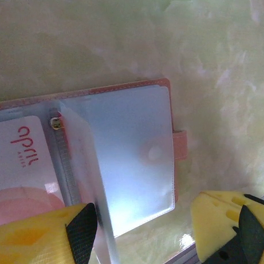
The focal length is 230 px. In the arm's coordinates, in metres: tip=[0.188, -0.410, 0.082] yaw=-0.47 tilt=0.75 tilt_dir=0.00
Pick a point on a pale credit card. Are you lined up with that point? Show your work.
Pale credit card: at (16, 165)
Spot straight below the gripper: (112, 167)
Error right in the picture ≈ -0.048 m
Error up in the picture ≈ 0.010 m
Picture right, in the arm's axes = (cos(yaw), sin(yaw)) = (cos(-0.47), sin(-0.47)) = (0.892, -0.453)
Picture up, in the arm's axes = (-sin(yaw), cos(yaw)) = (0.453, 0.892)
Move = error right * picture right + error up * picture up = -0.048 * (0.892, -0.453) + 0.010 * (0.453, 0.892) = (-0.038, 0.031) m
Goal = tip + move = (0.188, -0.410) + (-0.038, 0.031) = (0.150, -0.379) m
Distance to move = sqrt((-0.038)^2 + 0.031^2) = 0.049 m
Lined up (within 0.02 m)? 0.049 >= 0.02, so no
